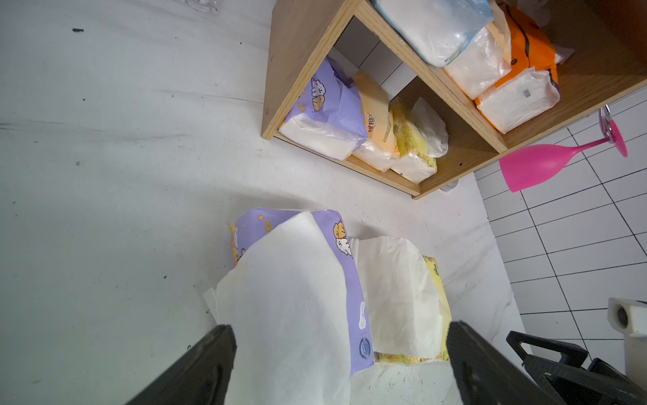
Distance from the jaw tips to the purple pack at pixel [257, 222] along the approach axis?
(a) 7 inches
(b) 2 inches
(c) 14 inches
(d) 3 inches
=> d
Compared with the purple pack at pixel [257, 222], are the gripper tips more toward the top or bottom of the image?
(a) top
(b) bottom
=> b
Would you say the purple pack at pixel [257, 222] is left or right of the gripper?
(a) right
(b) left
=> b
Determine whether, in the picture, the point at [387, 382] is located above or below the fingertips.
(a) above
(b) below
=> b
